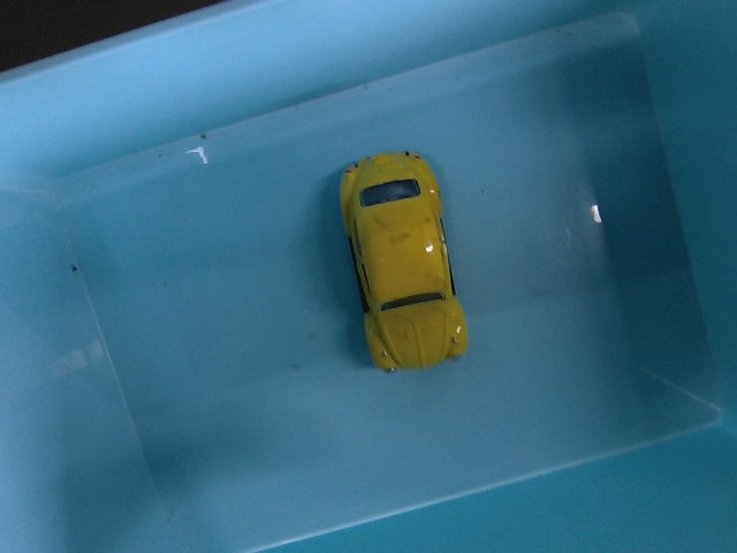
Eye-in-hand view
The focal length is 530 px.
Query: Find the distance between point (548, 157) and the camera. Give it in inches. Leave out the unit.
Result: 10.3
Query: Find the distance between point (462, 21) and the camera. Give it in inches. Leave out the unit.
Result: 8.9
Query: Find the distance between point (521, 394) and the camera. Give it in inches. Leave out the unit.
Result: 10.6
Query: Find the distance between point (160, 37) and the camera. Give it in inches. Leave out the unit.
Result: 6.4
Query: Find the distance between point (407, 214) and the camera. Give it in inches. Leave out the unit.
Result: 9.1
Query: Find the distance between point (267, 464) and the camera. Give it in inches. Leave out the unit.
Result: 10.9
